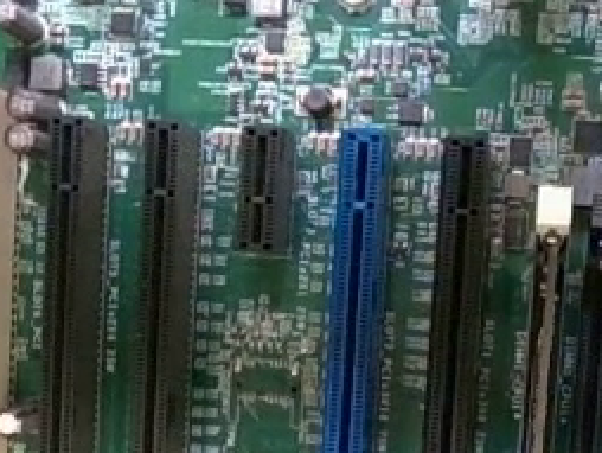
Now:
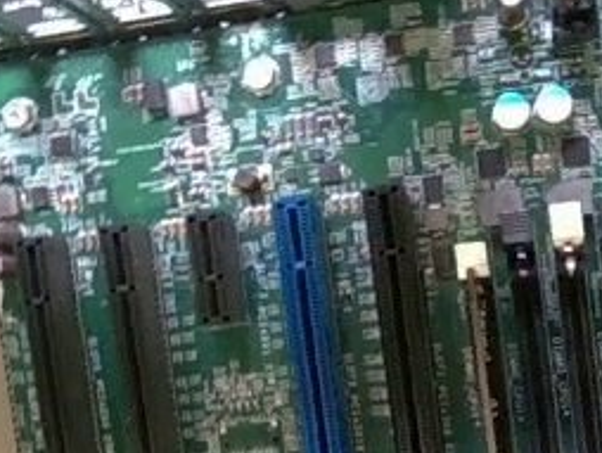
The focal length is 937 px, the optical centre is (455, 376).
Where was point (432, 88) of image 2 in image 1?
[541, 42]
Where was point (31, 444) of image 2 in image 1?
[27, 342]
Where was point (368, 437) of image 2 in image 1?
[394, 407]
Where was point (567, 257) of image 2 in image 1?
out of view
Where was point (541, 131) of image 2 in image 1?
out of view
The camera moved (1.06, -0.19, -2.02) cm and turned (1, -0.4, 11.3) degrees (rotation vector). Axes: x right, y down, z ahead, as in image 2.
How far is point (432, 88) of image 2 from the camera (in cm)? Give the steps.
In image 1: (541, 42)
Lens distortion: small
With the camera's turn undone = (541, 42) rotated by (-1, 0.4, -11.3) degrees = (482, 49)
Disparity in x = 482 - 432 = 50 px
Pixels from centre = 482 - 455 = 27 px
Depth = (focal length × move right - pixels from centre × move ahead) / disparity = (937 × 1.06 - 27 × (-2.02)) / 50 = (993.22 - (-54.54)) / 50 = 1047.76 / 50 = 21.0 cm
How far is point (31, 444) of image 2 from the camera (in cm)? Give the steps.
In image 1: (27, 342)
Lens distortion: small
With the camera's turn undone = (27, 342) rotated by (-1, 0.4, -11.3) degrees = (38, 442)
Disparity in x = 38 - 31 = 7 px, too small to triangulate
Depth ≈ 22.3 cm
